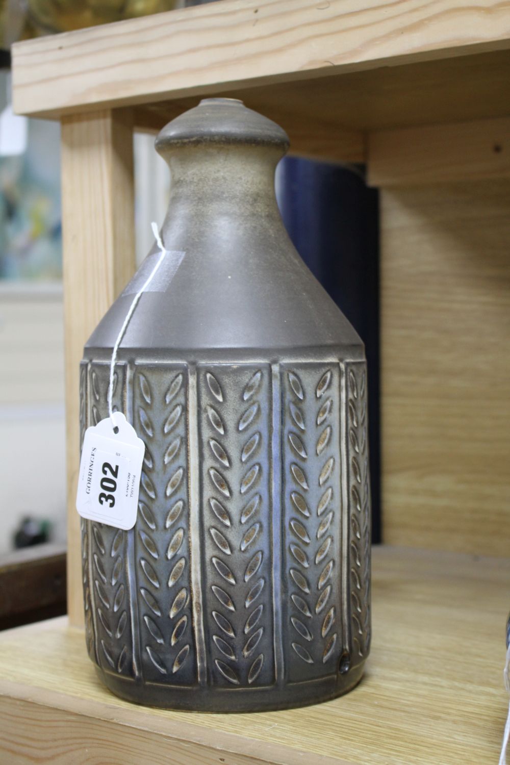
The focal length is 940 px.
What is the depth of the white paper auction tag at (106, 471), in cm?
65.8
